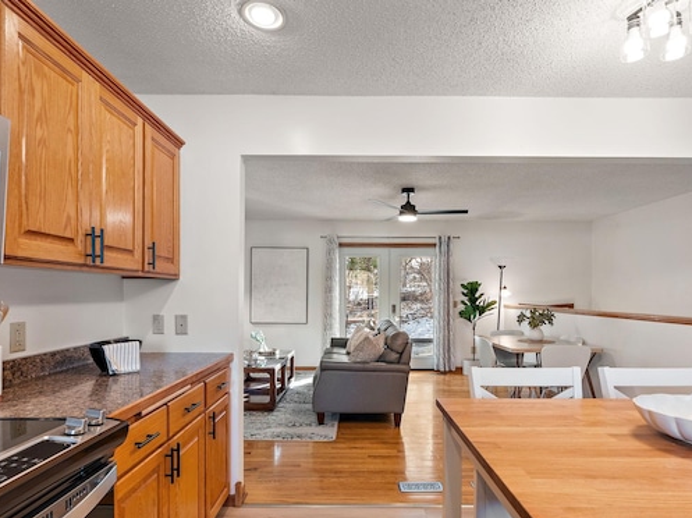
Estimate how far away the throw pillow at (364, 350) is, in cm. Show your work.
Endpoints: (350, 349), (384, 349)
True span: about 31.4 cm
Apparent span = 384 - 350 = 34 px
Focal length: about 420 px
Distance from the camera = focal length * true span / apparent span = 420 * 31.4 / 34 = 387.9 cm
